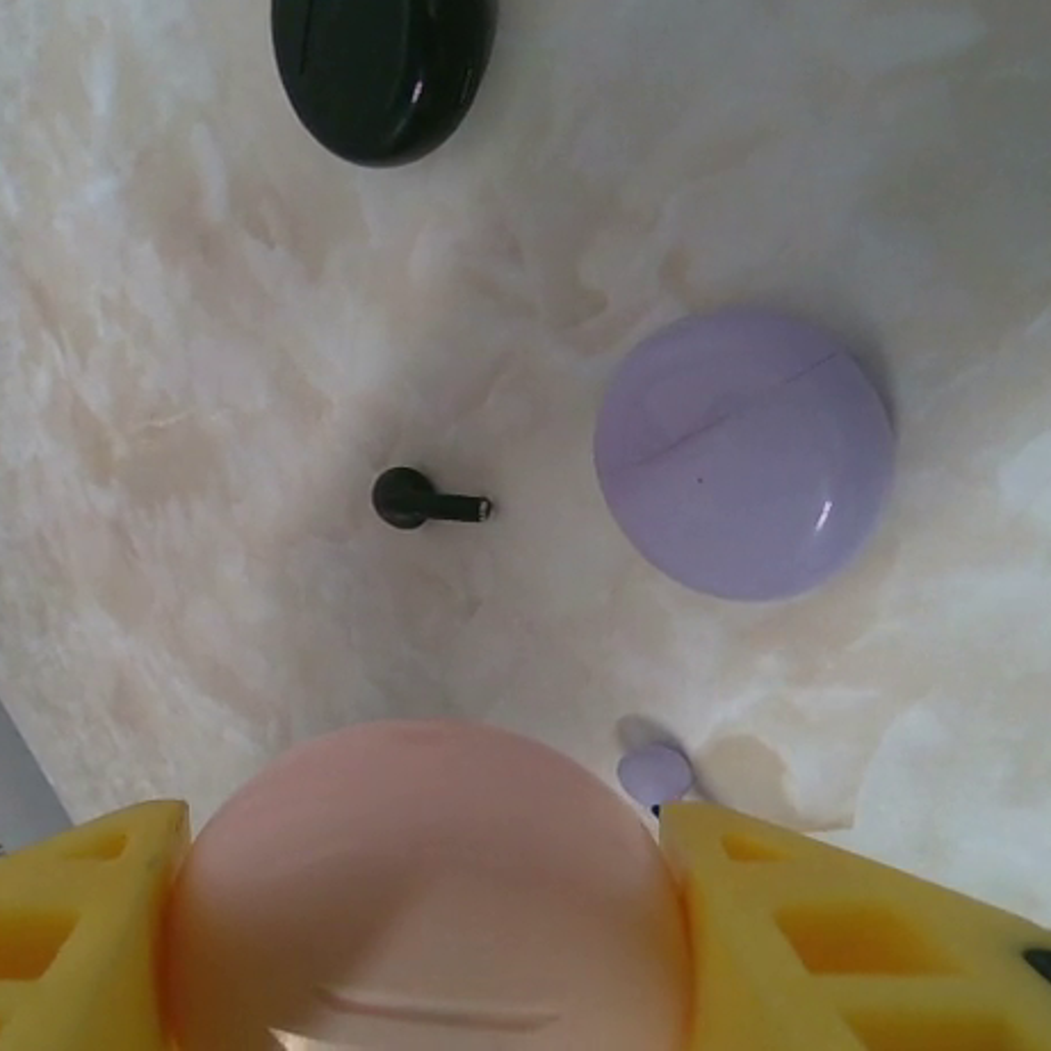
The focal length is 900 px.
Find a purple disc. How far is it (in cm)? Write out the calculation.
Pixel: (744, 434)
Opposite edges: (602, 406), (883, 500)
Apparent span = √((883 - 602)² + (500 - 406)²) = 296 px
Physical span ≈ 4.7 cm
Distance from the camera = focal length × physical span / apparent span = 900 × 4.7 / 296 = 14.3 cm
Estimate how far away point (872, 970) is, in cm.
7.2
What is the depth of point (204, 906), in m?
0.075
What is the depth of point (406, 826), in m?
0.075
